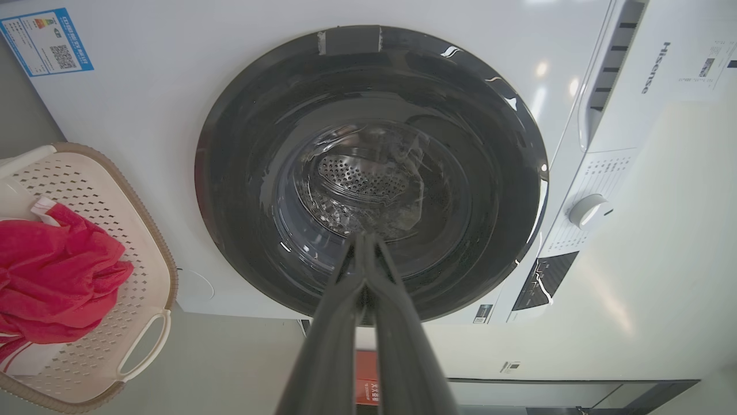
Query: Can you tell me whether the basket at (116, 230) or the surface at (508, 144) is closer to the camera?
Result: surface at (508, 144)
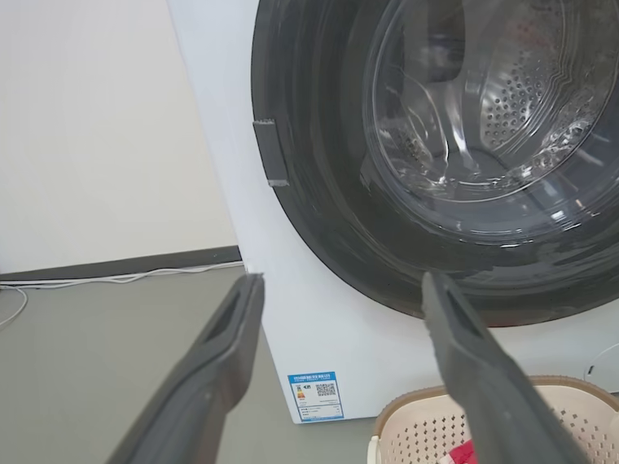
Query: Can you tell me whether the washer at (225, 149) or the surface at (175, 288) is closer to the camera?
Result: washer at (225, 149)
